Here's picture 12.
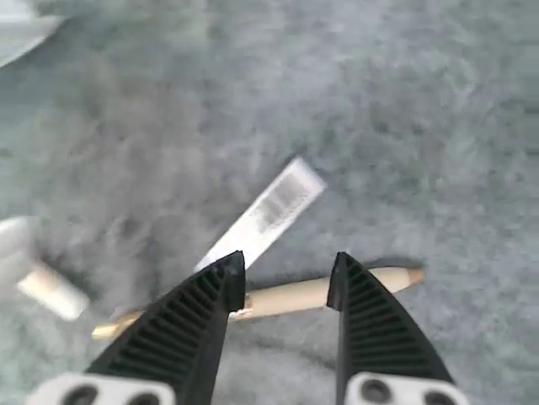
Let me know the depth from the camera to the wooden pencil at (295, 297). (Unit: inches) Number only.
6.2
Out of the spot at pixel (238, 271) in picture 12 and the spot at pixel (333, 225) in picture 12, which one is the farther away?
spot at pixel (333, 225) in picture 12
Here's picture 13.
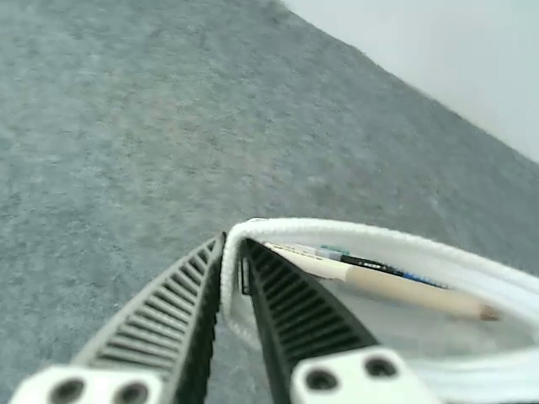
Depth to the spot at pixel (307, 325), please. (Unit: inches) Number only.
3.6
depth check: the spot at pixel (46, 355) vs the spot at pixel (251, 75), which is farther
spot at pixel (251, 75)
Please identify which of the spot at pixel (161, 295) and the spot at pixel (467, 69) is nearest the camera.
spot at pixel (161, 295)
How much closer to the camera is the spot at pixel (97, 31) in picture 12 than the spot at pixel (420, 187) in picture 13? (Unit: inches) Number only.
9.3
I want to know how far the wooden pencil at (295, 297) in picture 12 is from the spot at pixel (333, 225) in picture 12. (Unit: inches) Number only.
1.4
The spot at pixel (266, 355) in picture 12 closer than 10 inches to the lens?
yes
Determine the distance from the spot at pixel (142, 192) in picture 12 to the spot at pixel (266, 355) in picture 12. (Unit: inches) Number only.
3.6
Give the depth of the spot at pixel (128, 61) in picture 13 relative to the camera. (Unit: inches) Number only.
14.7
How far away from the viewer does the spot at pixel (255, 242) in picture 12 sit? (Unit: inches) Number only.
6.4
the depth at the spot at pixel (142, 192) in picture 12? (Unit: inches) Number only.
6.6
